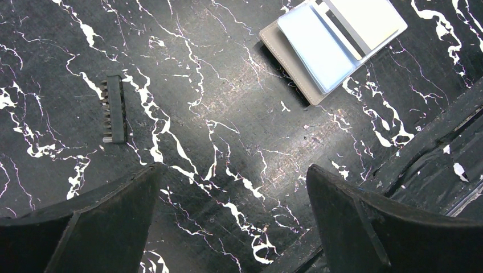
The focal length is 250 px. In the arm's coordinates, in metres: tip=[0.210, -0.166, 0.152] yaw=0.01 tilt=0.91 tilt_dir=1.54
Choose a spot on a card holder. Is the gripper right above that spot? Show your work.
Card holder: pixel (291, 67)
Where the gripper would land: (227, 157)
Gap right in the image ≈ 0.071 m
Gap up in the image ≈ 0.102 m
Image right, in the arm's axes = (cos(yaw), sin(yaw)) = (cos(0.01), sin(0.01)) = (1.000, 0.010)
Image up, in the arm's axes = (-sin(yaw), cos(yaw)) = (-0.010, 1.000)
Move = gap right × image right + gap up × image up = 0.071 × (1.000, 0.010) + 0.102 × (-0.010, 1.000) = (0.070, 0.103) m
Target = tip + move = (0.210, -0.166) + (0.070, 0.103) = (0.280, -0.063) m
Distance to move = √(0.070² + 0.103²) = 0.125 m
Lined up (within 0.02 m)? 0.125 ≥ 0.02, so no
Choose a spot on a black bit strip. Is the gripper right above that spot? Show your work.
Black bit strip: pixel (115, 109)
Where the gripper would land: (227, 157)
Gap right in the image ≈ -0.125 m
Gap up in the image ≈ 0.053 m
Image right, in the arm's axes = (cos(yaw), sin(yaw)) = (cos(0.01), sin(0.01)) = (1.000, 0.010)
Image up, in the arm's axes = (-sin(yaw), cos(yaw)) = (-0.010, 1.000)
Move = gap right × image right + gap up × image up = -0.125 × (1.000, 0.010) + 0.053 × (-0.010, 1.000) = (-0.126, 0.052) m
Target = tip + move = (0.210, -0.166) + (-0.126, 0.052) = (0.084, -0.114) m
Distance to move = √((-0.126)² + 0.052²) = 0.136 m
Lined up (within 0.02 m)? 0.136 ≥ 0.02, so no
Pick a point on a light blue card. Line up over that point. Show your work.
Light blue card: pixel (316, 48)
Where the gripper would land: (227, 157)
Gap right in the image ≈ 0.101 m
Gap up in the image ≈ 0.126 m
Image right, in the arm's axes = (cos(yaw), sin(yaw)) = (cos(0.01), sin(0.01)) = (1.000, 0.010)
Image up, in the arm's axes = (-sin(yaw), cos(yaw)) = (-0.010, 1.000)
Move = gap right × image right + gap up × image up = 0.101 × (1.000, 0.010) + 0.126 × (-0.010, 1.000) = (0.100, 0.127) m
Target = tip + move = (0.210, -0.166) + (0.100, 0.127) = (0.310, -0.039) m
Distance to move = √(0.100² + 0.127²) = 0.162 m
Lined up before moving (within 0.02 m)? 0.162 ≥ 0.02, so no
